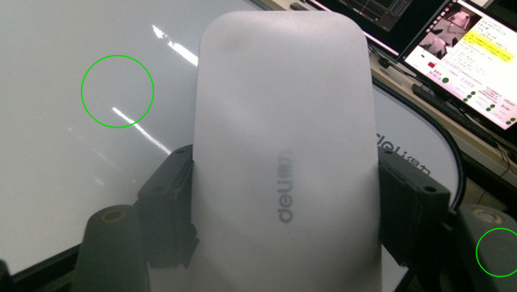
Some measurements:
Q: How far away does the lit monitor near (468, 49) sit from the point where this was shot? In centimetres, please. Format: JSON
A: {"answer_cm": 128.9}
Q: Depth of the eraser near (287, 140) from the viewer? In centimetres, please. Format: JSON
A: {"answer_cm": 8.3}
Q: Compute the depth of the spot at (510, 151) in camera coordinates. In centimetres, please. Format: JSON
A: {"answer_cm": 131.3}
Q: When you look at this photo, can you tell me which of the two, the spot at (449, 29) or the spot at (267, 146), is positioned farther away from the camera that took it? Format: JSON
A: {"answer": "spot at (449, 29)"}
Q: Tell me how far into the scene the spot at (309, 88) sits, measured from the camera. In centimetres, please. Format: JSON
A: {"answer_cm": 8.5}
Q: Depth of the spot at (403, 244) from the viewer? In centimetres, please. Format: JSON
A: {"answer_cm": 7.5}
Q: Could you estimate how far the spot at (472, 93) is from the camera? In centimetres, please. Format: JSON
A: {"answer_cm": 134.7}
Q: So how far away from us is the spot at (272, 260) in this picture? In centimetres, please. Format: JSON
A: {"answer_cm": 8.2}
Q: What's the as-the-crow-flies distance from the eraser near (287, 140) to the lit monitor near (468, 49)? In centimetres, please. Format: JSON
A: {"answer_cm": 165.0}
